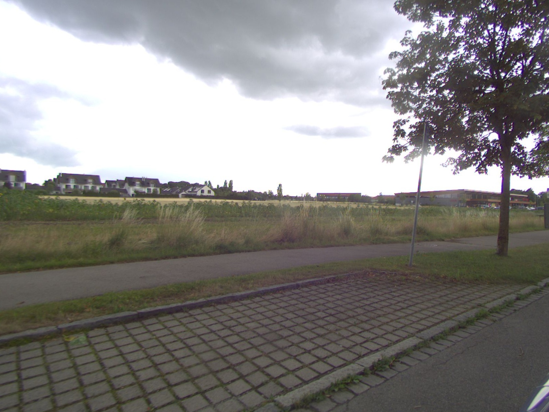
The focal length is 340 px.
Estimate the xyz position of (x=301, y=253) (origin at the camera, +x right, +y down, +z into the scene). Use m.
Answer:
(0.66, 1.12, 8.37)

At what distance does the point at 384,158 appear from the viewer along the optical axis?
31.4 feet

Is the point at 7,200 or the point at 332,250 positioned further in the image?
the point at 7,200

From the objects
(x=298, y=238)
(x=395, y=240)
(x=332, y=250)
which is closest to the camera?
(x=332, y=250)

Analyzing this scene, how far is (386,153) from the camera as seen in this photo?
9.65m

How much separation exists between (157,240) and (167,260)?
1438mm

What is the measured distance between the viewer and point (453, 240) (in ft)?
44.7

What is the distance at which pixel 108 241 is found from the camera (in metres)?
8.09

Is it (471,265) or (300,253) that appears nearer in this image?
(471,265)

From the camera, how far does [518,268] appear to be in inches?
273

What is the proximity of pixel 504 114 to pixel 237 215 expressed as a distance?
59.1 feet

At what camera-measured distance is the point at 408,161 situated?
962cm

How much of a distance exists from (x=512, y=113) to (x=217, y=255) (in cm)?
797

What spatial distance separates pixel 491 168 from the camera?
10.6 meters

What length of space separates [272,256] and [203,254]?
1669mm

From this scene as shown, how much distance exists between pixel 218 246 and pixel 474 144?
8.00 m

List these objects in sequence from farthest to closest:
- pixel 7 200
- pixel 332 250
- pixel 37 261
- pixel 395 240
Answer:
1. pixel 7 200
2. pixel 395 240
3. pixel 332 250
4. pixel 37 261

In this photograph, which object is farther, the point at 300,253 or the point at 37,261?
the point at 300,253

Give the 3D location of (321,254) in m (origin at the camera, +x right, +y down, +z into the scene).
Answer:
(1.13, 1.13, 8.23)

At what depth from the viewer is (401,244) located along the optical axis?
1134 cm

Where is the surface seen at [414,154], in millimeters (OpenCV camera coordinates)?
(4046, -1446, 9821)

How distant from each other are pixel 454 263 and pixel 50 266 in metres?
8.13

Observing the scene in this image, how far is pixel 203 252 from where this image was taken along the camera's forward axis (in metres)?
8.23
